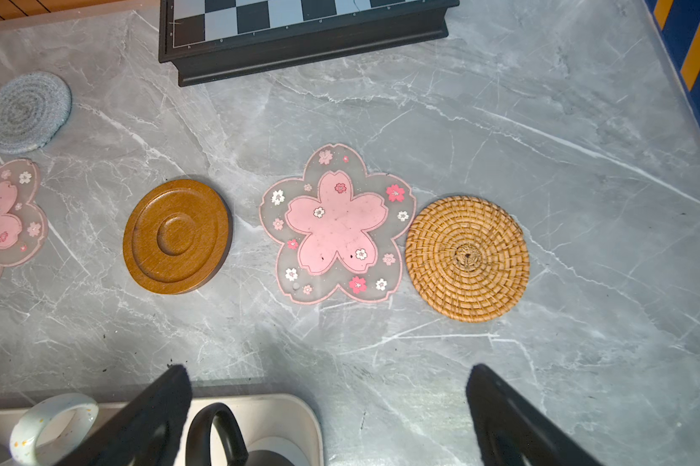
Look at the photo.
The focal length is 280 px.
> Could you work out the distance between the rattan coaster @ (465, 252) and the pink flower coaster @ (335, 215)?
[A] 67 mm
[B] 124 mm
B
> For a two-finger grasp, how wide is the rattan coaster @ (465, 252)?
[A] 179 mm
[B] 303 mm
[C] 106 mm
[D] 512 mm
C
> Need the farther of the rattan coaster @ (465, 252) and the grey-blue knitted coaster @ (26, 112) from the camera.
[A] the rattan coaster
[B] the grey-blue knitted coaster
B
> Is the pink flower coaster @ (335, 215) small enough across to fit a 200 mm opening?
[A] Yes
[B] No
A
